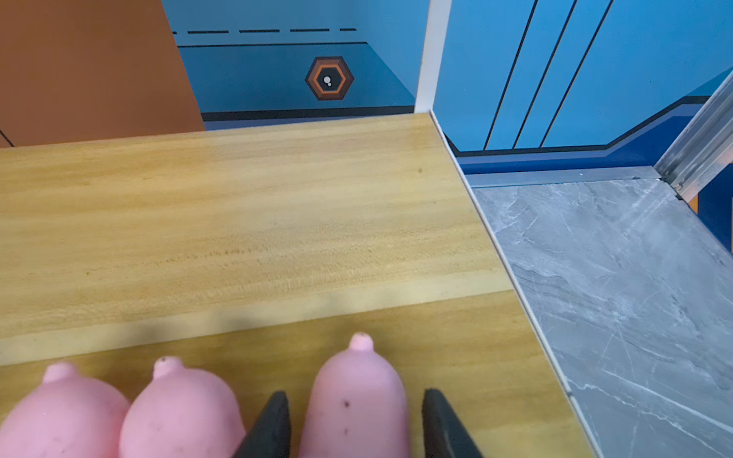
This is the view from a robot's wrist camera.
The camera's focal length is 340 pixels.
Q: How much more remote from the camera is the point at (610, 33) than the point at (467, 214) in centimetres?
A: 17.2 cm.
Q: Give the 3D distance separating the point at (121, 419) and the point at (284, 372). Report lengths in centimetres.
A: 4.6 cm.
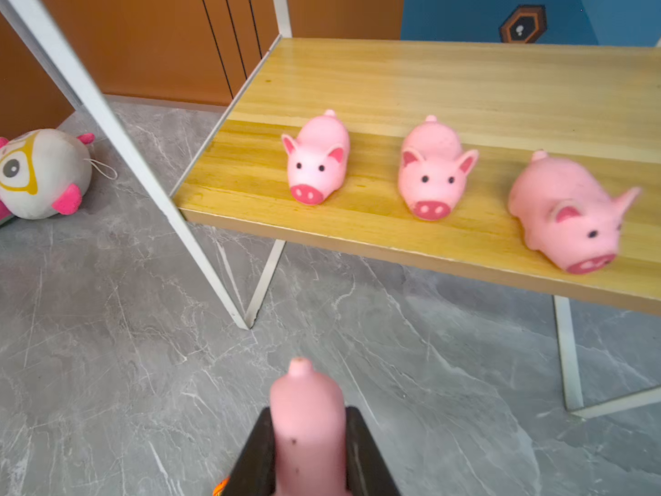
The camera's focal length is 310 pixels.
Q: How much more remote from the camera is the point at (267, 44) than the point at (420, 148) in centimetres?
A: 30.2 cm.
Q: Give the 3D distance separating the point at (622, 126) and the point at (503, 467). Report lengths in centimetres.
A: 22.4 cm.
